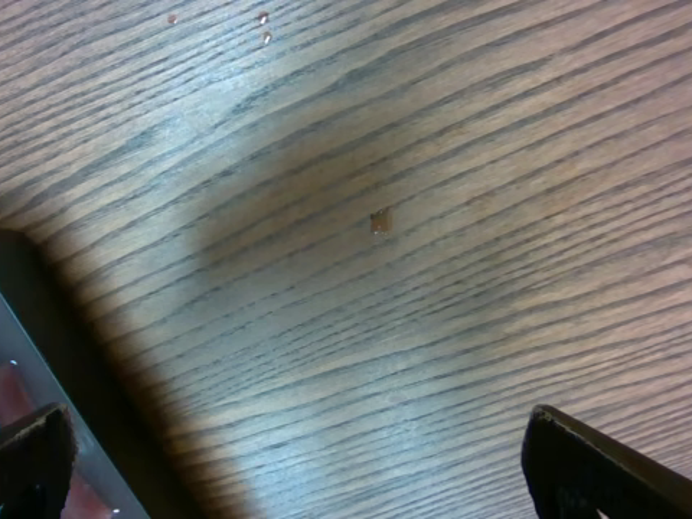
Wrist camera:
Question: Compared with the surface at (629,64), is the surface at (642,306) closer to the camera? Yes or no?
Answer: No.

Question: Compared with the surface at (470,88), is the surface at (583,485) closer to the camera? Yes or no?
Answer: Yes.

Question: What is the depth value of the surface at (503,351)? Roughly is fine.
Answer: The surface at (503,351) sits about 22 centimeters away.

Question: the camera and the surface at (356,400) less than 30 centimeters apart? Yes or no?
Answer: Yes.

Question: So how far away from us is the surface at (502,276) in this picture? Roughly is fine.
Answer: That's 20 centimeters.

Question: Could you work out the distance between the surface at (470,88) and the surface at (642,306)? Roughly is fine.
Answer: 12 centimeters or so.

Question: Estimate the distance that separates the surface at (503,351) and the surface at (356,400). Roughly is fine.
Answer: Close to 7 centimeters.

